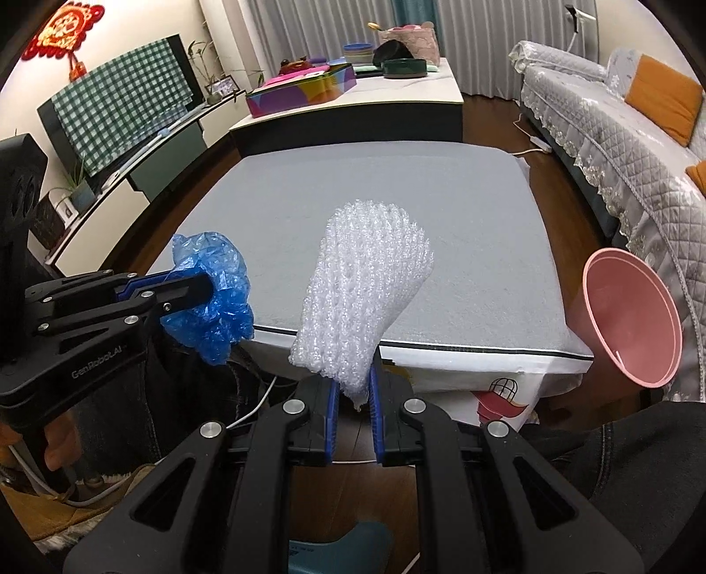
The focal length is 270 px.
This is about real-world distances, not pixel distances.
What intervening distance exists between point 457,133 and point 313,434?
59.6 centimetres

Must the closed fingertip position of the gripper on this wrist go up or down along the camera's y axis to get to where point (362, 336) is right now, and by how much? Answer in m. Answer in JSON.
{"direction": "up", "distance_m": 0.019}

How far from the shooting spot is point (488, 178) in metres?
0.401

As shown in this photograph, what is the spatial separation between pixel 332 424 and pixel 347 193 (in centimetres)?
41.4

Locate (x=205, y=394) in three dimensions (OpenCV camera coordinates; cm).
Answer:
(-22.2, 15.8, 34.3)

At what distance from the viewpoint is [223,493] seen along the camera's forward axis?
4.9 centimetres

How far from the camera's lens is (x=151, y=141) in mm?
1066

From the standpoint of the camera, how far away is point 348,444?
0.475 m

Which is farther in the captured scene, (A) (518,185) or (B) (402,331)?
(A) (518,185)

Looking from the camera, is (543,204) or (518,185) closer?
(518,185)

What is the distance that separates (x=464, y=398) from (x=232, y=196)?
1.843ft

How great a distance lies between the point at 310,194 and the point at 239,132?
369 mm

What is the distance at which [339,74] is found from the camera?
52.8 cm

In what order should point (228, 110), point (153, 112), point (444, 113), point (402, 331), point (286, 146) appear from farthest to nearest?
point (228, 110) > point (153, 112) > point (286, 146) > point (444, 113) > point (402, 331)

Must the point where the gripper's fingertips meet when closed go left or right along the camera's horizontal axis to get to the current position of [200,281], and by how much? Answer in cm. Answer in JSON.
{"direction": "left", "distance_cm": 8.7}

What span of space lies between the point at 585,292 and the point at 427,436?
36.9 centimetres

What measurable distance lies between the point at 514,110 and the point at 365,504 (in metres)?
2.347

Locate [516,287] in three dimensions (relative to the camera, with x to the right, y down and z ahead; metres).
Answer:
(0.187, -0.003, 0.270)

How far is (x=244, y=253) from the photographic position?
15.49 inches

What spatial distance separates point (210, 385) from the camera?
14.22 inches

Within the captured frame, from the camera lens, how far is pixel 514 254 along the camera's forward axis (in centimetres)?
29.7

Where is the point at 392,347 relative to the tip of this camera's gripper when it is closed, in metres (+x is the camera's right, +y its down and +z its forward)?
(0.038, 0.020, 0.133)

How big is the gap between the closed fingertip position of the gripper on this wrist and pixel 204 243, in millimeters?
116

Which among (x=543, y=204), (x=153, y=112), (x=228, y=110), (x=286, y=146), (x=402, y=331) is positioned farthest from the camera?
(x=228, y=110)

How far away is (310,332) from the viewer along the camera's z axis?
100mm

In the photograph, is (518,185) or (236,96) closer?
(518,185)

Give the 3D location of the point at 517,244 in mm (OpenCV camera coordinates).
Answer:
(217, -60, 306)
